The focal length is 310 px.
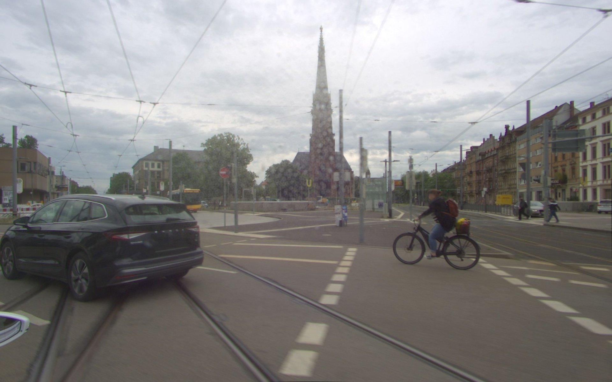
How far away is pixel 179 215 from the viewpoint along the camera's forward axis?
566cm

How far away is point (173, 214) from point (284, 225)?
1417cm

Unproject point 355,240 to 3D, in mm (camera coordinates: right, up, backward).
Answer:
(1917, -1627, -12177)

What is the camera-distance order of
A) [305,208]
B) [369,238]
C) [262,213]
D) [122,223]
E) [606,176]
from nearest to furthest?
1. [122,223]
2. [369,238]
3. [262,213]
4. [305,208]
5. [606,176]

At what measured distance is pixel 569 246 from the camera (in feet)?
34.8

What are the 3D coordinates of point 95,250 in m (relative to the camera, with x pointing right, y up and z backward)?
(-3.05, -0.75, -4.52)

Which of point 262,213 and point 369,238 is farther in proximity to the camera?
point 262,213

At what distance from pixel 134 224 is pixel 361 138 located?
8.23 meters

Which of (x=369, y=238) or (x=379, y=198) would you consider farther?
(x=379, y=198)

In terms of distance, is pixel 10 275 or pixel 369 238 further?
pixel 369 238

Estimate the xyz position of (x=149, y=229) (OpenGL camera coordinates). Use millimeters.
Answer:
(-2303, -468, -4596)

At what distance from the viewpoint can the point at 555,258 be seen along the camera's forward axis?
27.6 feet

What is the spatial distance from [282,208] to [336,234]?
28992mm

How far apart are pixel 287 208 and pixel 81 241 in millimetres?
39312

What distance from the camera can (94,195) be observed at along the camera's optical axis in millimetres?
5326

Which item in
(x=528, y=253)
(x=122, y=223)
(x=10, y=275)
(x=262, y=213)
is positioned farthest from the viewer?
(x=262, y=213)

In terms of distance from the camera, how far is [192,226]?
5.20 m

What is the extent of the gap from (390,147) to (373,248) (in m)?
19.0

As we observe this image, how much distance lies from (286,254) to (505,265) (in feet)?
18.0

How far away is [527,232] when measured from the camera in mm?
15947

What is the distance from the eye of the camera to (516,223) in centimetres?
2240

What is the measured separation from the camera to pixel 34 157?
38.2 m

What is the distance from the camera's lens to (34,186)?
125 feet
